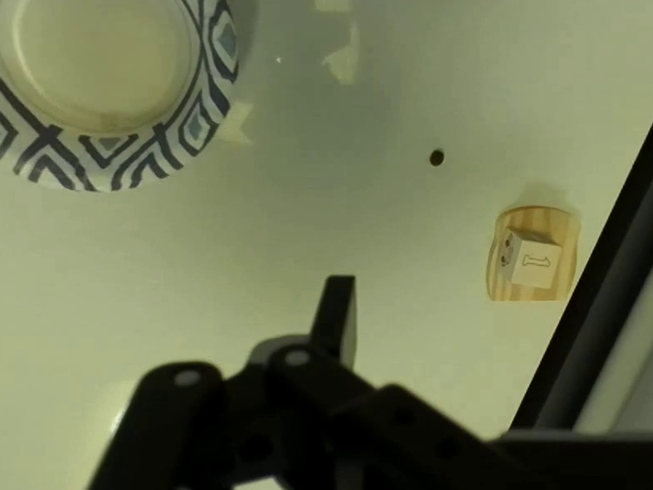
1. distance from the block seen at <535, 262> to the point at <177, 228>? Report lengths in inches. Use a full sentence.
A string stretched from the block seen at <535, 262> to the point at <177, 228> would measure 9.1 in.
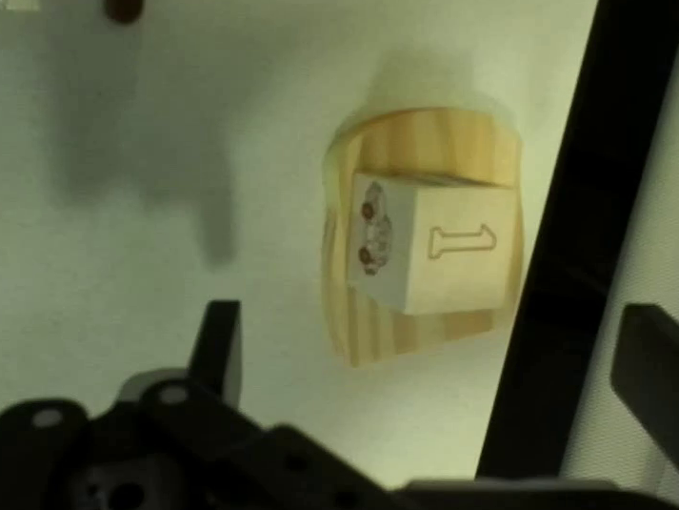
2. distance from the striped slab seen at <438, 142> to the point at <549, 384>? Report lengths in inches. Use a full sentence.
A string stretched from the striped slab seen at <438, 142> to the point at <549, 384> would measure 5.1 in.
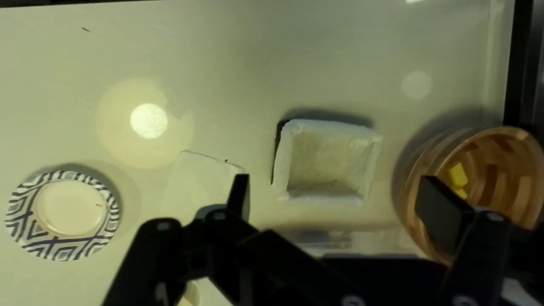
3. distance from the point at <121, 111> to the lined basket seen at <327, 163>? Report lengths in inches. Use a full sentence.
A string stretched from the point at <121, 111> to the lined basket seen at <327, 163> would measure 15.1 in.
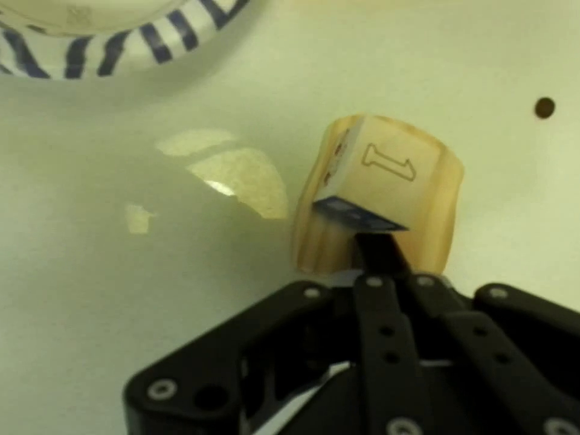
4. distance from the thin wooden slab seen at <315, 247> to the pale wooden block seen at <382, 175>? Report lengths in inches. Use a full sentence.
A string stretched from the thin wooden slab seen at <315, 247> to the pale wooden block seen at <382, 175> would measure 1.5 in.
